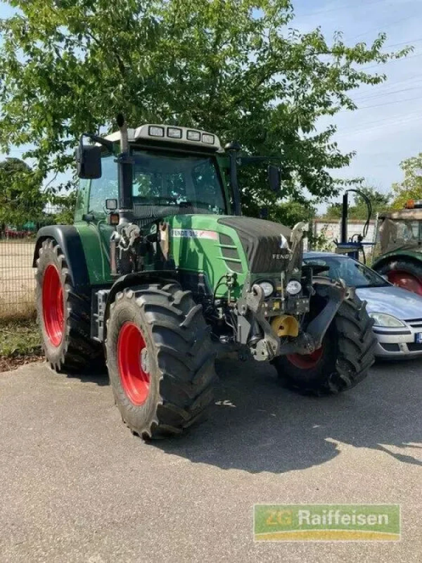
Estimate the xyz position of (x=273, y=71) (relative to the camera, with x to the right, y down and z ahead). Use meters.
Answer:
(1.07, -3.60, 8.68)

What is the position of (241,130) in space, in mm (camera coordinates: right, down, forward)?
(497, -2450, 8188)

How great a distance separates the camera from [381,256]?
355 inches

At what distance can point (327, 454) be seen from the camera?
12.5ft

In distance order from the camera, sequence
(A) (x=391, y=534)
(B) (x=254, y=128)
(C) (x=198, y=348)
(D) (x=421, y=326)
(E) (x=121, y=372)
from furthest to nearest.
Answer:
(B) (x=254, y=128) → (D) (x=421, y=326) → (E) (x=121, y=372) → (C) (x=198, y=348) → (A) (x=391, y=534)

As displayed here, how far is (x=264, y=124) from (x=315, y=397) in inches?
191

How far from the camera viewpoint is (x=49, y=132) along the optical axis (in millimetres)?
7137

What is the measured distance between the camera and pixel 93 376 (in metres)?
5.68

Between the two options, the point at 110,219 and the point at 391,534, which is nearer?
the point at 391,534

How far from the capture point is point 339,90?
8758mm

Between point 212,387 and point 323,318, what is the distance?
4.01ft

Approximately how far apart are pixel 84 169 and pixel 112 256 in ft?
2.84

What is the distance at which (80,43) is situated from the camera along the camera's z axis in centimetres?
677

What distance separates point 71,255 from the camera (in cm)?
520

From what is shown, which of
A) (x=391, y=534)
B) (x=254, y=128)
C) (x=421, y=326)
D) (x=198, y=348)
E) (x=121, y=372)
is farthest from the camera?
(x=254, y=128)

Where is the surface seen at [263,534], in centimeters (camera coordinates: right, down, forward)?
(29, 140, 280)

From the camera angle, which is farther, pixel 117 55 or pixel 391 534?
pixel 117 55

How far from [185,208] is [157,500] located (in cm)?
290

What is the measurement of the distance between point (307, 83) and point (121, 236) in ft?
18.9

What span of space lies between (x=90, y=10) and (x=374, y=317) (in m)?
5.44

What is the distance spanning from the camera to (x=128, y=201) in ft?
15.7

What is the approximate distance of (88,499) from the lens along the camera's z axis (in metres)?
3.12

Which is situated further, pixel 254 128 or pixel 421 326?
pixel 254 128
